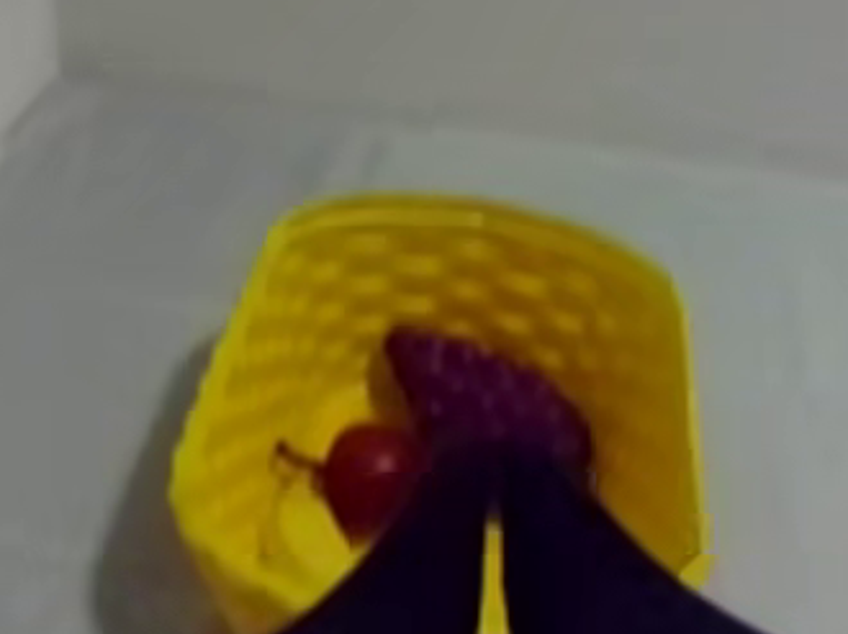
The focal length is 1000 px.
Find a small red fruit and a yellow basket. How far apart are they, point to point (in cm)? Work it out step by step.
Small red fruit: at (368, 471), depth ≈ 41.4 cm
Yellow basket: at (481, 270), depth ≈ 47.7 cm
Gap across the image ≈ 9.6 cm
Depth gap = 47.7 - 41.4 = 6.3 cm
Straight-line distance = √(gap across the image² + depth gap²) = √(9.6² + 6.3²) = 11.5 cm
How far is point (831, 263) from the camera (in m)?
0.63
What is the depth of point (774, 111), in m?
0.69
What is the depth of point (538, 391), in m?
0.45
